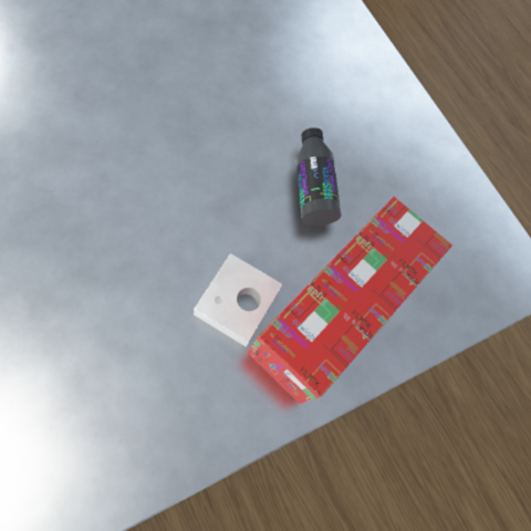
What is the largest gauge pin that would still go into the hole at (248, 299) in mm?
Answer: 30
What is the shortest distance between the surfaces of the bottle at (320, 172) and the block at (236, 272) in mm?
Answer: 95
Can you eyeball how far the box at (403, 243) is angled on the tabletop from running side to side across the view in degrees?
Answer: 47
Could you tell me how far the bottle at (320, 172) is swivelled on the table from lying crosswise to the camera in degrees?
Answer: 86
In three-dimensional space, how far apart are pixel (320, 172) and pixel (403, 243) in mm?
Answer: 149
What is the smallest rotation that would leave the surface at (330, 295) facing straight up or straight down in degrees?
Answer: 0
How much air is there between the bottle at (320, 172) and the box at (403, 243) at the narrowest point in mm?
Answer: 34
